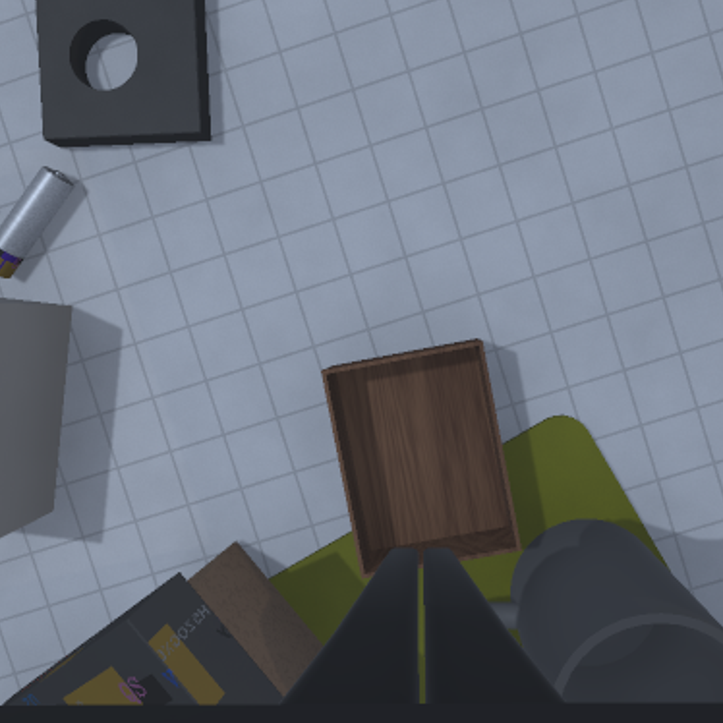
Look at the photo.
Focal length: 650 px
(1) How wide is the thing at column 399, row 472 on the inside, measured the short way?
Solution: roughly 6.1 centimetres
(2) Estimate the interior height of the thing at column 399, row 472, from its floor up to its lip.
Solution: roughly 2.6 centimetres
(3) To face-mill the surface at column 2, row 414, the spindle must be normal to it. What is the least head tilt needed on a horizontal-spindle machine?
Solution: roughly 0 deg
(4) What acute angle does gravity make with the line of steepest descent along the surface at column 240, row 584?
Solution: roughly 0 deg
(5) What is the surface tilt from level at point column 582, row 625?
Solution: roughly 90 deg
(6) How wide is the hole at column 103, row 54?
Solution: roughly 2.9 centimetres
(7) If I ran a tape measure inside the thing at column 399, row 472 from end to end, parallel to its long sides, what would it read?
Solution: roughly 8.1 centimetres
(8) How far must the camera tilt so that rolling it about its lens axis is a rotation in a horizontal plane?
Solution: roughly 7 deg
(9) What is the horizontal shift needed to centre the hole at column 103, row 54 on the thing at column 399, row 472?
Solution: roughly 21.2 centimetres
